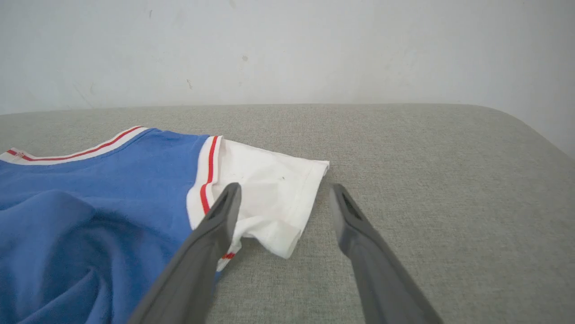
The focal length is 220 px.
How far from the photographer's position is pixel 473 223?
17.9 centimetres

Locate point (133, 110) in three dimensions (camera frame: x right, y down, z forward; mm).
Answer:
(-255, -86, 368)

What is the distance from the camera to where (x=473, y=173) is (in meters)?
0.226

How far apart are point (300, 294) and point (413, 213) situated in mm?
115

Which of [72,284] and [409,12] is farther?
[409,12]

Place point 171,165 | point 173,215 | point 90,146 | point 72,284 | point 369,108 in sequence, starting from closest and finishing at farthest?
point 72,284, point 173,215, point 171,165, point 90,146, point 369,108

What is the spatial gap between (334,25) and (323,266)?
0.378 metres

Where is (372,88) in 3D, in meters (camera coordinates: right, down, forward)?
(0.176, -0.147, 0.449)

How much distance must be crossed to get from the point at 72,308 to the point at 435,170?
0.303 metres

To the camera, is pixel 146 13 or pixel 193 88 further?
pixel 193 88

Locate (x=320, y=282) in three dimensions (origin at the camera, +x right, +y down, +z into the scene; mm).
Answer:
(24, 81, 147)

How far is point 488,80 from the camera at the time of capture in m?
0.421

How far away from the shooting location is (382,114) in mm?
333

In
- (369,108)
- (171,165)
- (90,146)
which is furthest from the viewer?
(369,108)

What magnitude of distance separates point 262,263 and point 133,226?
3.89 inches

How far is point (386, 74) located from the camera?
16.85 inches

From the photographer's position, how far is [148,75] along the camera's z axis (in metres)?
0.452

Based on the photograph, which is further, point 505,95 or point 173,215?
point 505,95

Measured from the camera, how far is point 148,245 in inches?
6.11

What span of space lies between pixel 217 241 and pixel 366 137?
0.778 feet

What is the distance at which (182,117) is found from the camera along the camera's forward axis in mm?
334

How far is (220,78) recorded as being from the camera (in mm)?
449

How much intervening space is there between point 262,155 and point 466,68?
44.2 cm
